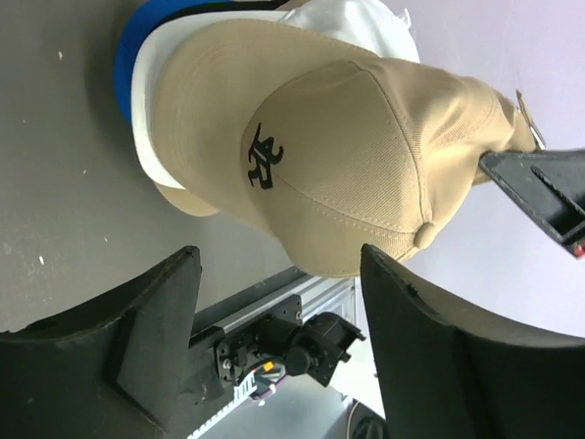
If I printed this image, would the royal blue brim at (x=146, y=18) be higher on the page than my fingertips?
Yep.
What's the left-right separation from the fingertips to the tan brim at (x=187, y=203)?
96 millimeters left, approximately.
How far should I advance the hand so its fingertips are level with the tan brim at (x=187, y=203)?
177 millimeters ahead.
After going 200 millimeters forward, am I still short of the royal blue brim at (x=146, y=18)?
yep
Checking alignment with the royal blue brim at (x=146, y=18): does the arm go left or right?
Left, that's it.
